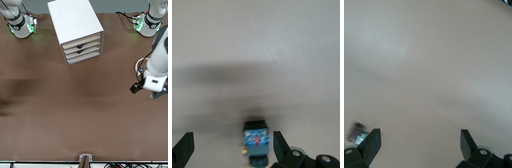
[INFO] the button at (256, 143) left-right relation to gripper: Right.
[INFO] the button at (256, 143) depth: 18 cm.
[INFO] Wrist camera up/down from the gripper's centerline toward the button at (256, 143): Down.
